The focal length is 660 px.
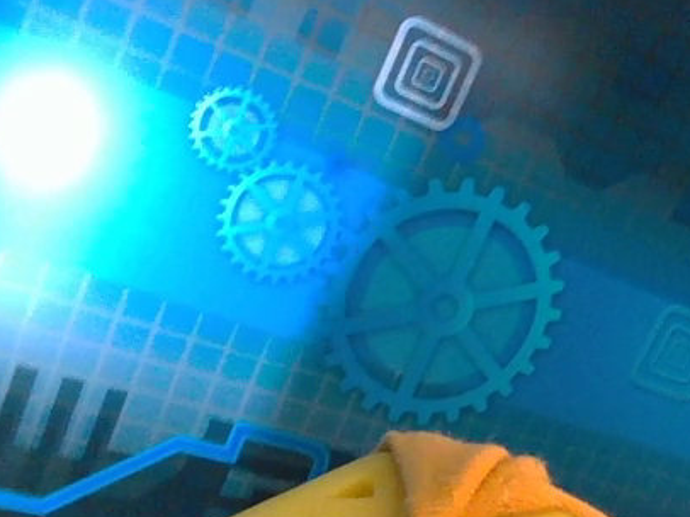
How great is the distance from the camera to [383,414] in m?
0.751

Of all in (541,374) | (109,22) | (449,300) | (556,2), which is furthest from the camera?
(541,374)

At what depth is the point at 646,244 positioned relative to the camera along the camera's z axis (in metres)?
0.748

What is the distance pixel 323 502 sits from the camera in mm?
77

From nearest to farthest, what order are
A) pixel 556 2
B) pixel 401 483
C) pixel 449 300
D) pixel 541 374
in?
pixel 401 483, pixel 556 2, pixel 449 300, pixel 541 374

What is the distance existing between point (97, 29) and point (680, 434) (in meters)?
0.827

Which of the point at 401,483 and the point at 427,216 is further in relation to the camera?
the point at 427,216

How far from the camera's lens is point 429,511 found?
0.074 meters

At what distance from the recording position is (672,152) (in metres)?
0.718

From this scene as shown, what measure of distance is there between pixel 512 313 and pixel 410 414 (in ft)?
0.538

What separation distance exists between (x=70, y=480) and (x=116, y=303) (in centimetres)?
19.9

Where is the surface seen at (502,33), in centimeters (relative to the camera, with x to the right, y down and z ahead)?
(15.7, -22.4, 64.6)

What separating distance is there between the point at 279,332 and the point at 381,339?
0.365 feet

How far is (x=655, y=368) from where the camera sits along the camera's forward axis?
803mm

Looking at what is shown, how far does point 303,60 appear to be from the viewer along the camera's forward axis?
0.622 m

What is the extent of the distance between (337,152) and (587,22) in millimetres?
290

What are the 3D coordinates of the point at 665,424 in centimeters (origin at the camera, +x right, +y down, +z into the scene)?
(41.9, 21.7, 83.2)

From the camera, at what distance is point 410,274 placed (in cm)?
70.8

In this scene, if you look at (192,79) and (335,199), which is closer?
(192,79)

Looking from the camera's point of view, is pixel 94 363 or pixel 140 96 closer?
pixel 140 96

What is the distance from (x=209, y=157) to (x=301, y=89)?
0.107 meters

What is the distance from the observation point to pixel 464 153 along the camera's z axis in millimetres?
678

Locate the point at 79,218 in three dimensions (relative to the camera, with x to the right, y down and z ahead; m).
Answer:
(-0.243, -0.037, 0.627)
